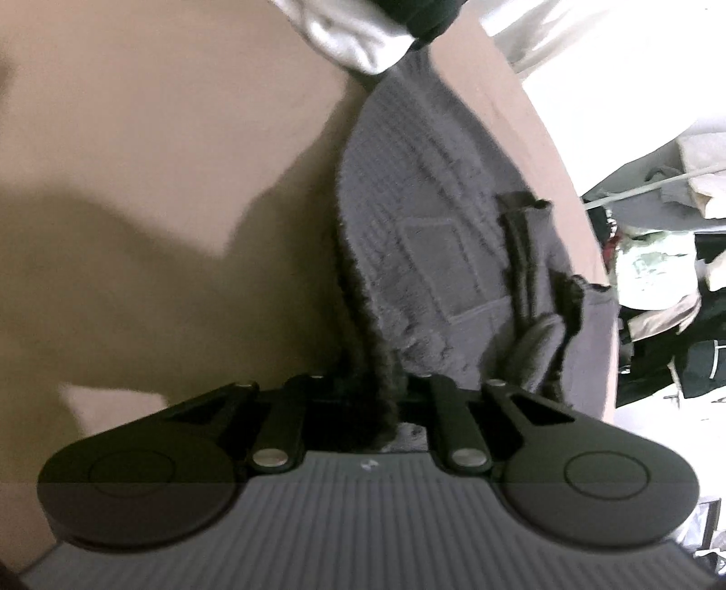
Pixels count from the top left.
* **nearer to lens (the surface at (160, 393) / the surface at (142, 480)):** surface at (142, 480)
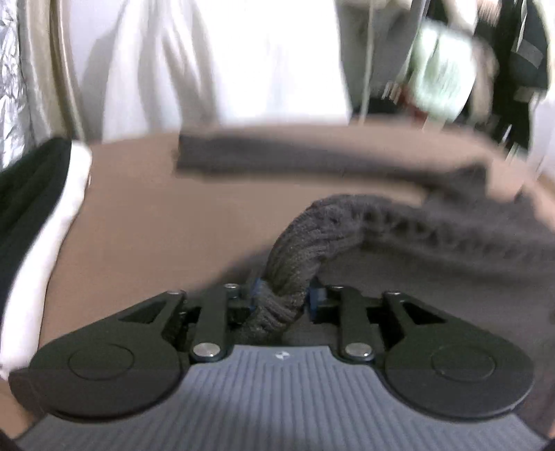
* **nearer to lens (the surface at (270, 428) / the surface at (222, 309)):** surface at (270, 428)
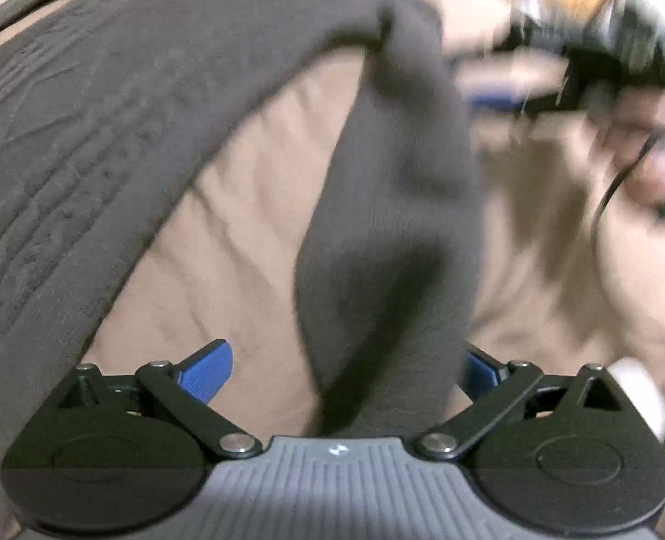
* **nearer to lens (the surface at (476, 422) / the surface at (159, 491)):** surface at (159, 491)
